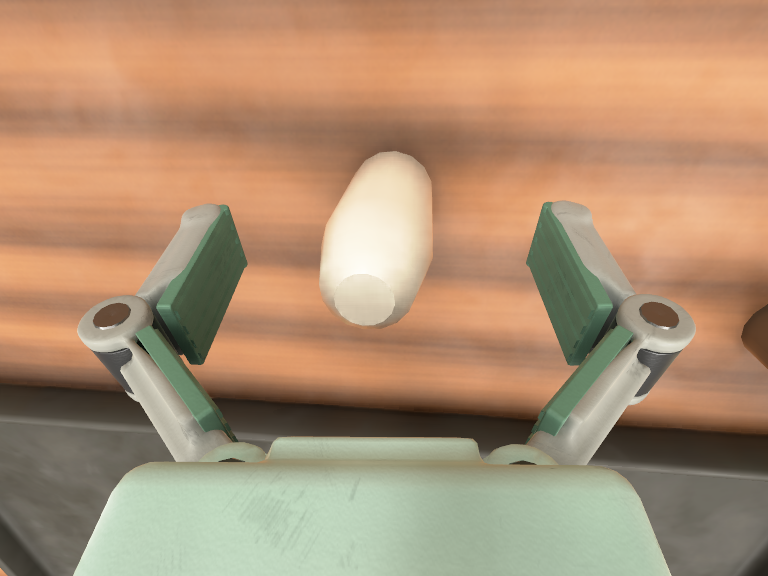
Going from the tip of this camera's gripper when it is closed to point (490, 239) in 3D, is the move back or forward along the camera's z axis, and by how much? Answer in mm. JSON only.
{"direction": "forward", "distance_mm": 55}

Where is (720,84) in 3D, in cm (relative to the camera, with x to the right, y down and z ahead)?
(12.3, -7.5, 15.0)

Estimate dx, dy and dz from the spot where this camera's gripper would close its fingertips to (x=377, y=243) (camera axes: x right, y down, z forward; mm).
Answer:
(-2, 7, -30)

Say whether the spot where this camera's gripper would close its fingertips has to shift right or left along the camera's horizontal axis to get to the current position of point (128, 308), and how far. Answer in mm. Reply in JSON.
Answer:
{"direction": "left", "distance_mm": 59}

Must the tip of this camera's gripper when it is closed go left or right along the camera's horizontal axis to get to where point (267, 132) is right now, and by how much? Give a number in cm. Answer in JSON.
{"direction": "left", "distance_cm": 5.0}

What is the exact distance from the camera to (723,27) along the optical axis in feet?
0.466

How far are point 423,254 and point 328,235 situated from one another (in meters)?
0.028

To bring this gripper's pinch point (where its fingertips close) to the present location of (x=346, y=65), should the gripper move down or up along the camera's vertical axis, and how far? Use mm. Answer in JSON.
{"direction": "up", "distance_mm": 68}

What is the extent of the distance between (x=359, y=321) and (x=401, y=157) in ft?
0.282

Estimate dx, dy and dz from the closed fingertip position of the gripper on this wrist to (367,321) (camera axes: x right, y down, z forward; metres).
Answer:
(-0.005, 0.027, -0.026)

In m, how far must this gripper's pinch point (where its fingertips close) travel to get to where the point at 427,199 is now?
0.025

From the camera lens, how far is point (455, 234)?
7.49 inches

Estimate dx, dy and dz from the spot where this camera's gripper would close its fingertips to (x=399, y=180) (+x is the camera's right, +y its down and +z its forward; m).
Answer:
(0.005, -0.019, 0.005)

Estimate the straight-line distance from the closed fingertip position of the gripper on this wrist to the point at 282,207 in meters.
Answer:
0.076

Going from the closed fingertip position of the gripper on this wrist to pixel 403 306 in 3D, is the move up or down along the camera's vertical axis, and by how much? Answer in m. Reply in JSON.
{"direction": "down", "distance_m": 0.023}

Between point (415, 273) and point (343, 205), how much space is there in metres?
0.034

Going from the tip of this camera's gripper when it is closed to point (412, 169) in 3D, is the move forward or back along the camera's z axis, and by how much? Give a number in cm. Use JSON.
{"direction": "forward", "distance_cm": 2.4}

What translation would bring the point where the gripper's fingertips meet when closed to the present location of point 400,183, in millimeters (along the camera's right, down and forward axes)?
(5, -17, 3)

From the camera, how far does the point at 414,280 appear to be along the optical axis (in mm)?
108

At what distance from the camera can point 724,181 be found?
167 mm
